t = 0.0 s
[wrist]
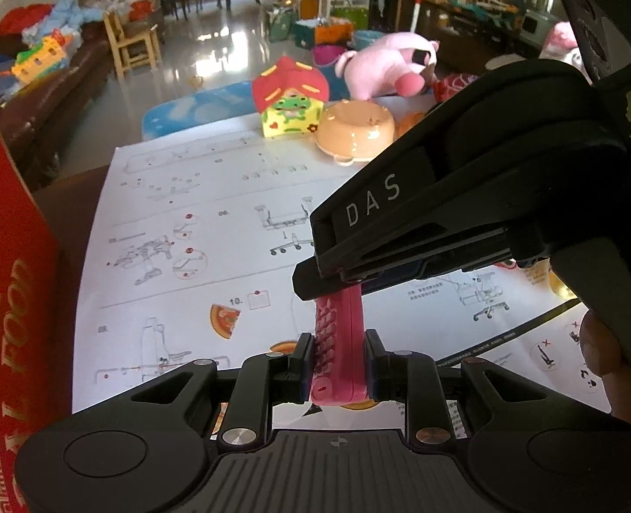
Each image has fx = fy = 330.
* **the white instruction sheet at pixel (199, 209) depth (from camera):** 0.34 m
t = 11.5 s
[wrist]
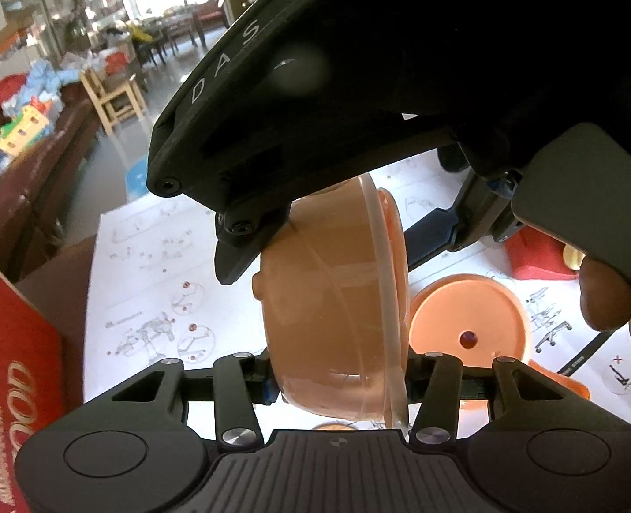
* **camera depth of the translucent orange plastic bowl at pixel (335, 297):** 0.09 m
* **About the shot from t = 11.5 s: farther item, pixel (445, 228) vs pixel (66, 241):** pixel (66, 241)
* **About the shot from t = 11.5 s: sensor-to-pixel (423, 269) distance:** 0.26 m
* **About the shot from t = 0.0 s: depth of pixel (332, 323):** 0.14 m
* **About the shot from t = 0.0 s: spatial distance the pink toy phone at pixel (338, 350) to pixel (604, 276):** 0.10 m
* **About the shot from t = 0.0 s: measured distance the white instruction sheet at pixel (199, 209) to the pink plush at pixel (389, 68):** 0.31 m
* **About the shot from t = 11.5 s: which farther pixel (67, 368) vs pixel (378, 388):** pixel (67, 368)
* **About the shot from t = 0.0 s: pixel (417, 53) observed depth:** 0.39 m
